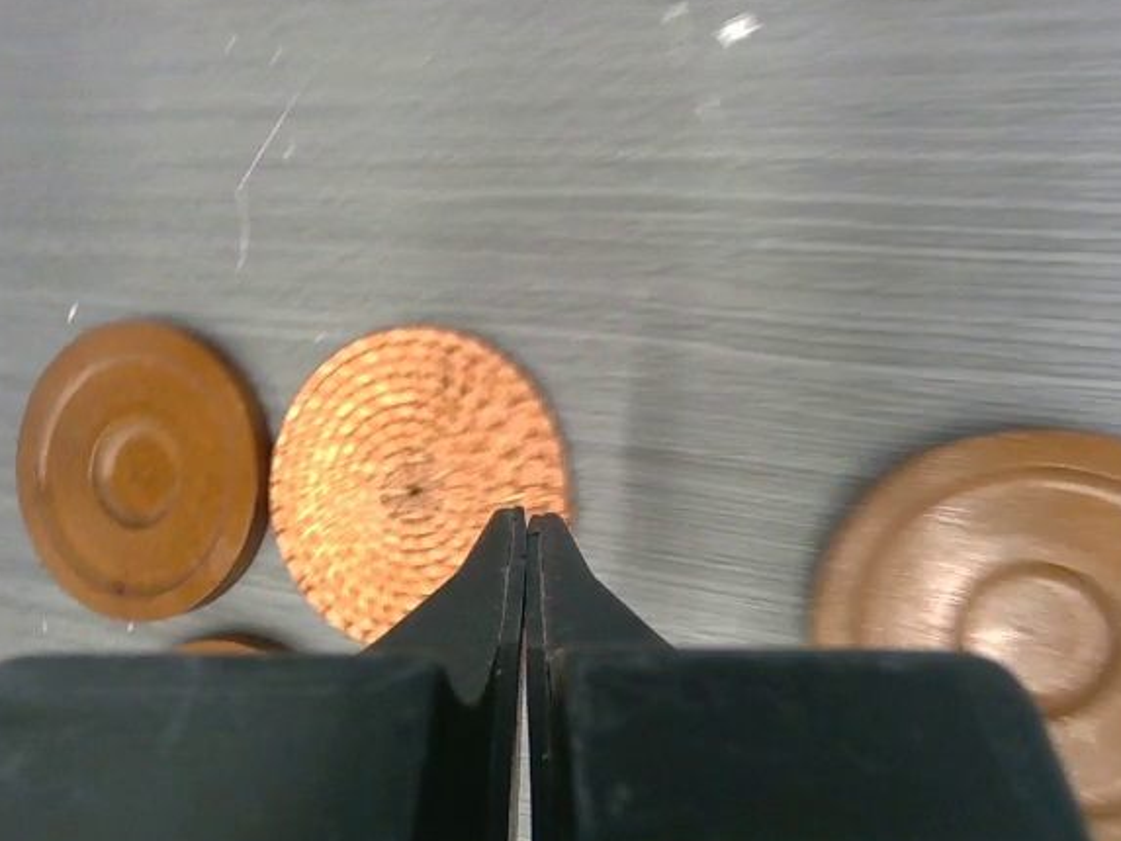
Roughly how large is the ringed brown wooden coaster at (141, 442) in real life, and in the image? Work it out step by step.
Real size ≈ 10.7 cm
Edges: (142, 321), (142, 619)
Apparent size = 619 - 321 = 298 px
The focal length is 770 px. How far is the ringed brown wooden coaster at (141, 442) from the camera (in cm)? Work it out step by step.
Distance from the camera = focal length × real size / apparent size = 770 × 10.7 / 298 = 27.6 cm
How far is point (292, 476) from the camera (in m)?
0.26
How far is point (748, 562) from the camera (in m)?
0.23
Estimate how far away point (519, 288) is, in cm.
24.4
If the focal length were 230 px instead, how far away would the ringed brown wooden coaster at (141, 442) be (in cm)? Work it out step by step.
Distance from the camera = focal length × real size / apparent size = 230 × 10.7 / 298 = 8.3 cm
